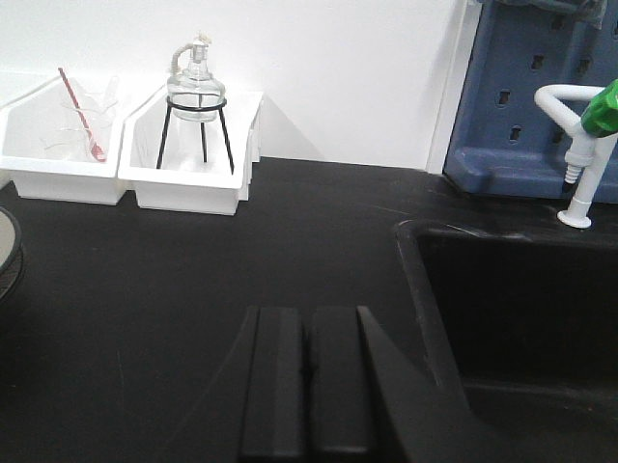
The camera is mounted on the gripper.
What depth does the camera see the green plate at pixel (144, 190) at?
Not found

Locate the recessed sink with one point.
(522, 318)

